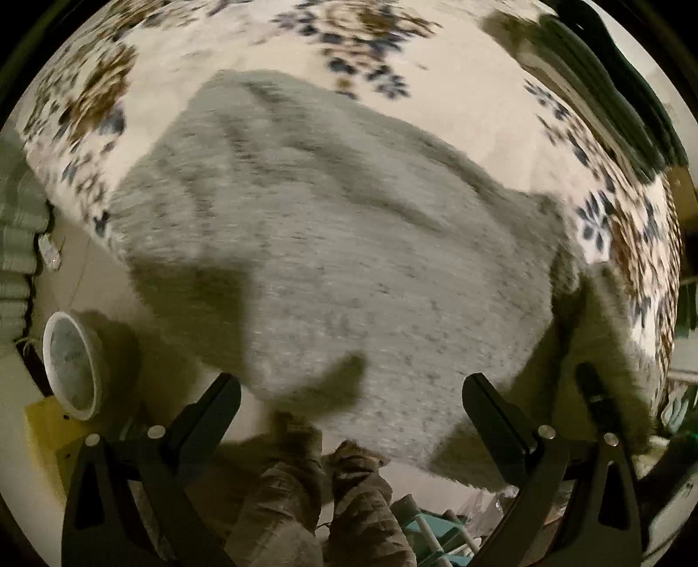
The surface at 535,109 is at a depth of 21.4 centimeters.
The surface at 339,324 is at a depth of 17.0 centimeters.
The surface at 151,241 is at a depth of 15.3 centimeters.
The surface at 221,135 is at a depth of 14.7 centimeters.
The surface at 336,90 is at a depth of 19.5 centimeters.
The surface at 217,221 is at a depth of 15.2 centimeters.
